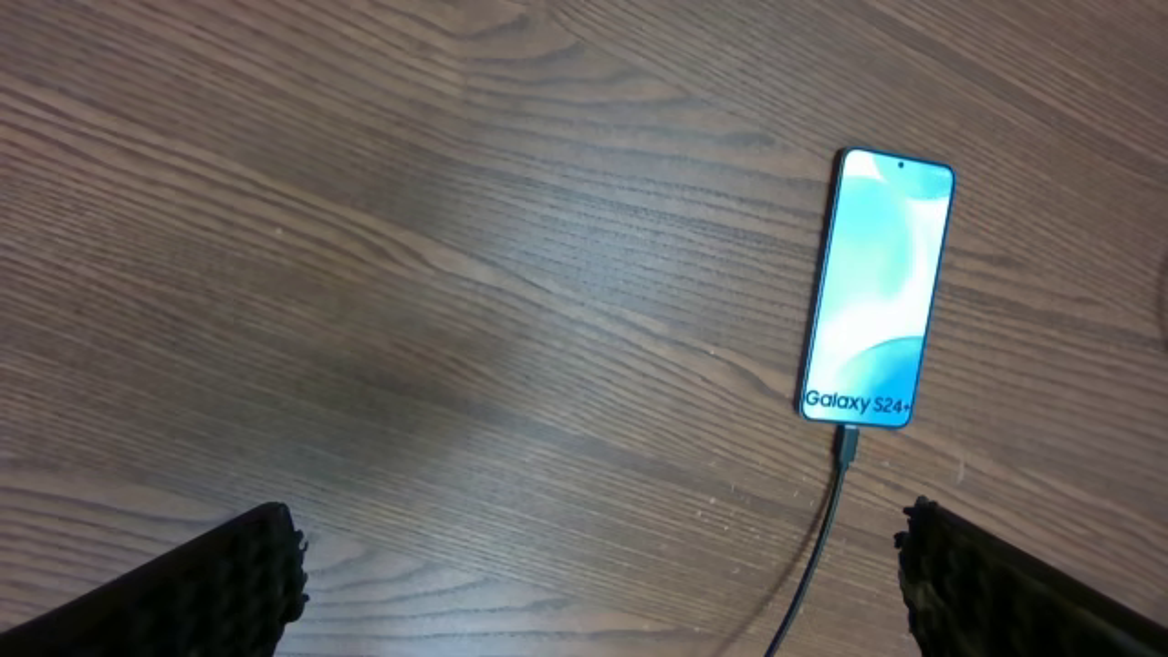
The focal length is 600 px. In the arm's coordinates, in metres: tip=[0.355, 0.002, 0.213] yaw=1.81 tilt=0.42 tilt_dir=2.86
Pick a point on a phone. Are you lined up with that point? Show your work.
Phone: at (880, 287)
Spot straight below the gripper: (492, 354)
Offset right in the image ~ 0.222 m
Offset up in the image ~ 0.035 m
Image right, in the arm's axes = (cos(yaw), sin(yaw)) = (cos(1.81), sin(1.81)) = (-0.237, 0.972)
Image up, in the arm's axes = (-sin(yaw), cos(yaw)) = (-0.972, -0.237)
Move = offset right * image right + offset up * image up = 0.222 * (-0.237, 0.972) + 0.035 * (-0.972, -0.237) = (-0.087, 0.207) m
New position = tip + move = (0.355, 0.002) + (-0.087, 0.207) = (0.268, 0.209) m
Length of the move = sqrt((-0.087)**2 + 0.207**2) = 0.225 m
Lined up (within 0.02 m)? 0.225 >= 0.02, so no
